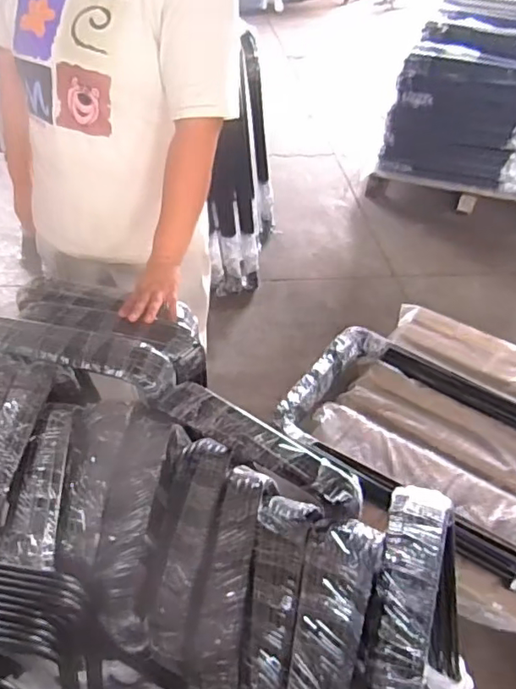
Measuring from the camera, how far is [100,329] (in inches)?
35.36

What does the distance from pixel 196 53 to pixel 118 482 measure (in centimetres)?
69.4

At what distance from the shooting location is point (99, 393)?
140.3 centimetres

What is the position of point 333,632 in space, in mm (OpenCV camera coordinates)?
(84, 330, 592)

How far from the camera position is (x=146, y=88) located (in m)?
0.960

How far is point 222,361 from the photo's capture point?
2.068 meters

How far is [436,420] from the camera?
1766 mm

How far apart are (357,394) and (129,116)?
1157 mm

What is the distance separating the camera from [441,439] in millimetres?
1711

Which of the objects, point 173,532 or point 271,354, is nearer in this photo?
point 173,532

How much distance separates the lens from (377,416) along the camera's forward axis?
1.763m

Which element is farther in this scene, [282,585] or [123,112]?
[123,112]

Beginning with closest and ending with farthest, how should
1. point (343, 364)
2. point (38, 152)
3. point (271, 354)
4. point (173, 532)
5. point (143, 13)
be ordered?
point (173, 532) < point (143, 13) < point (38, 152) < point (343, 364) < point (271, 354)

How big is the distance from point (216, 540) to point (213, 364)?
1390 millimetres

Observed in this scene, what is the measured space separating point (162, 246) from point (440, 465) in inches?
41.88

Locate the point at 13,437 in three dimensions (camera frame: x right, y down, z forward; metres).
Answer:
(-0.367, 0.142, 0.761)

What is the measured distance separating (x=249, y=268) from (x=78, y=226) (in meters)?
1.254

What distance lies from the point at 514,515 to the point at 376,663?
1096mm

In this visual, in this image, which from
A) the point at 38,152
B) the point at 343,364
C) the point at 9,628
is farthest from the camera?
the point at 343,364

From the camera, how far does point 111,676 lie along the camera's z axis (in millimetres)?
1129

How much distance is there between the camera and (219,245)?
2.206 m

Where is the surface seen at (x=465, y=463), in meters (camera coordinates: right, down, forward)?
(0.607, 0.372, 1.670)

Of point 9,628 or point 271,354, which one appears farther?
point 271,354
